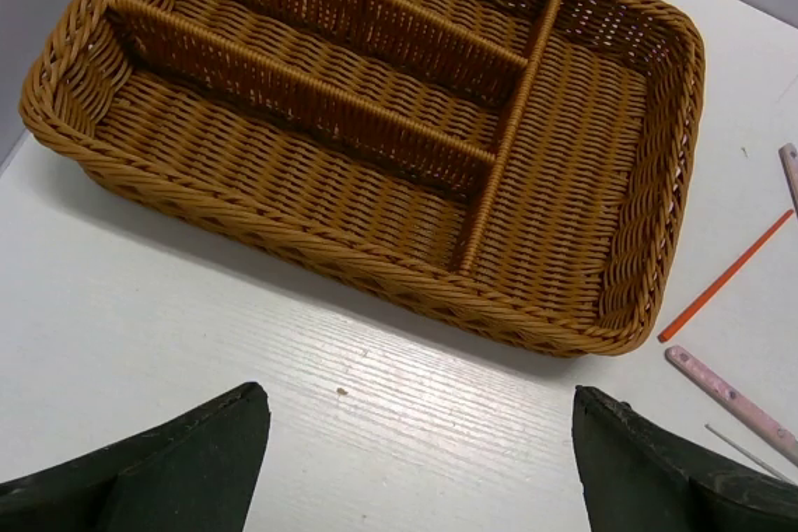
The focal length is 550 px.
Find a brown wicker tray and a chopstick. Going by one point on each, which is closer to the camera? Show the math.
Brown wicker tray: at (473, 158), depth ≈ 35.7 cm
Chopstick: at (738, 263), depth ≈ 44.8 cm
Compare the depths: 35.7 < 44.8
Closer: brown wicker tray
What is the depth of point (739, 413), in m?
0.410
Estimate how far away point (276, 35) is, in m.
0.403
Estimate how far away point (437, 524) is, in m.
0.349
